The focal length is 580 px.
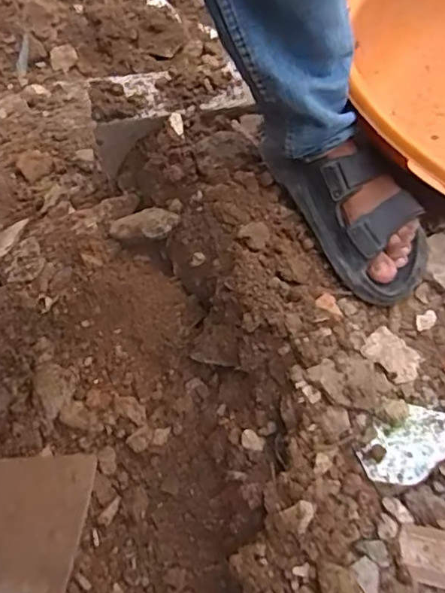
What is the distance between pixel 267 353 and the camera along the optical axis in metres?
0.613

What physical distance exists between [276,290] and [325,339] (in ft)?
0.239

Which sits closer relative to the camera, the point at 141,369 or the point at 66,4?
the point at 141,369

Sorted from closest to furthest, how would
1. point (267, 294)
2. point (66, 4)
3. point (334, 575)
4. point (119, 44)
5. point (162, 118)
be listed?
point (334, 575) → point (267, 294) → point (162, 118) → point (119, 44) → point (66, 4)

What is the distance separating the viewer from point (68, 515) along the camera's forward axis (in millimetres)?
517

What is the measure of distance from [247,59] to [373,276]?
26.0cm

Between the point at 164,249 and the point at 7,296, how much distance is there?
203mm

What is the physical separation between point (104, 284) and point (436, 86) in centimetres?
50.3

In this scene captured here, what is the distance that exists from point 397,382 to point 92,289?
1.191 feet

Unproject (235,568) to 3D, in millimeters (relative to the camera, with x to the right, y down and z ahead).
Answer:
(11, 239, 519)

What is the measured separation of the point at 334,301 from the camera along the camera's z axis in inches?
24.94

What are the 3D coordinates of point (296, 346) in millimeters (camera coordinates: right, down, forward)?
(75, 50, 593)

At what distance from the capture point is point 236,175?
0.720 metres

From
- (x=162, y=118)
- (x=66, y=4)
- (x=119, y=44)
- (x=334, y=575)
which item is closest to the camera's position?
(x=334, y=575)

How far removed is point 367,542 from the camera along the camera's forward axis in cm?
51.7

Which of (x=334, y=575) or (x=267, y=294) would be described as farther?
(x=267, y=294)

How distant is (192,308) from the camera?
0.731 m

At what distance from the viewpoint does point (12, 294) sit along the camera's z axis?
0.719 metres

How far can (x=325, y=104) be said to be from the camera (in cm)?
57.5

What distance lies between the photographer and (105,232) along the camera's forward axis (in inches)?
30.43

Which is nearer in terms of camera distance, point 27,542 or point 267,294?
point 27,542

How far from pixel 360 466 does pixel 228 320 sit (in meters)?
0.197

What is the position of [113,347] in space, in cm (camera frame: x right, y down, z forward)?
(-13.6, 6.3, 72.8)
